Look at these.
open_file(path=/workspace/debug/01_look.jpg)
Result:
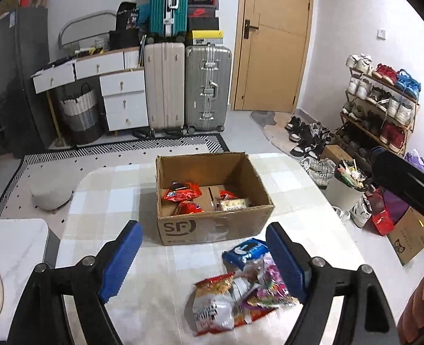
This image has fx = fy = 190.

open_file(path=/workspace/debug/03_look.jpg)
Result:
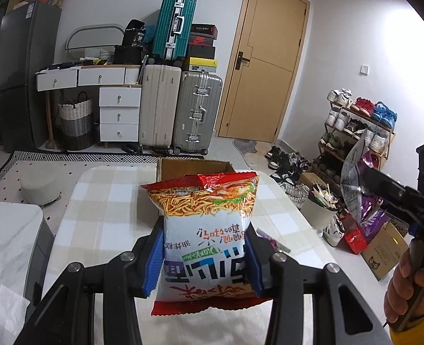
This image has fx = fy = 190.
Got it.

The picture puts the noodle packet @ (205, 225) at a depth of 0.10 meters.
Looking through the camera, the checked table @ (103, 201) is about 0.45 meters away.
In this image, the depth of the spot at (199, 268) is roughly 0.09 meters.
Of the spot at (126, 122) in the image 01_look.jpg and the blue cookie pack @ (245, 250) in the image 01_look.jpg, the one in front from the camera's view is the blue cookie pack @ (245, 250) in the image 01_look.jpg.
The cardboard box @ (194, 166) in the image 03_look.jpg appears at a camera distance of 0.53 meters.
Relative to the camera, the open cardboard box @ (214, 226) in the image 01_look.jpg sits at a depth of 0.33 meters.
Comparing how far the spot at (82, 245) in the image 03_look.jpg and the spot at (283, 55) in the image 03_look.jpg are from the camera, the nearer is the spot at (82, 245) in the image 03_look.jpg.
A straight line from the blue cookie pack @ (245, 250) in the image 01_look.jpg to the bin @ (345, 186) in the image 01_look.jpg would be 0.92 meters long.
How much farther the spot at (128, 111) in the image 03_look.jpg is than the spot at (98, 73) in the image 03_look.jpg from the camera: 0.29 meters.
